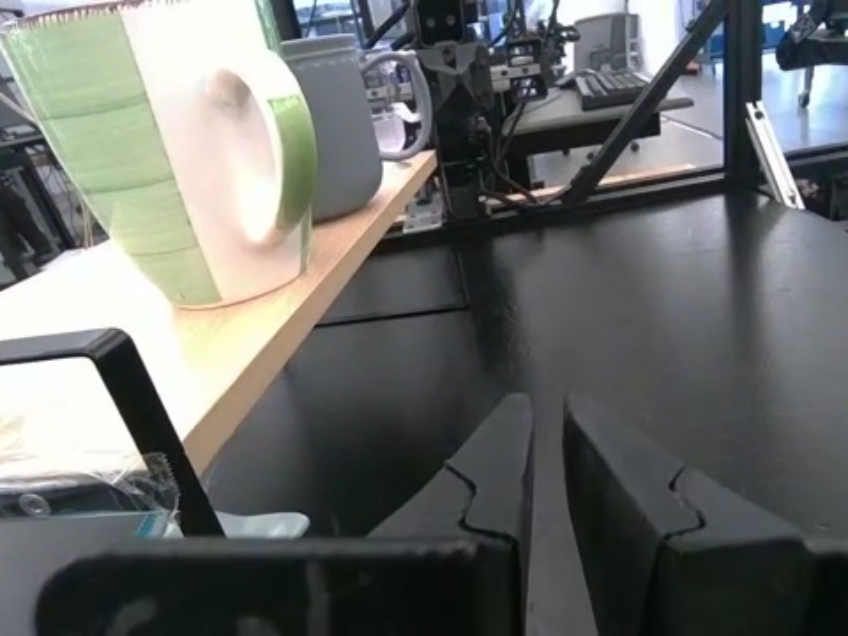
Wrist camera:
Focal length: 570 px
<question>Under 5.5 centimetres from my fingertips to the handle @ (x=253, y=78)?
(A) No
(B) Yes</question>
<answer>A</answer>
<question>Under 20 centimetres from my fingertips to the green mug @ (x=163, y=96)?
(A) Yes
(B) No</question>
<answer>A</answer>
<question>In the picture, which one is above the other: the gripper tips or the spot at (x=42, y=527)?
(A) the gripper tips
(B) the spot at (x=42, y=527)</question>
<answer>A</answer>
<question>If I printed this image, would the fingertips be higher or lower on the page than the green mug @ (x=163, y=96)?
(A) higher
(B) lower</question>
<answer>B</answer>
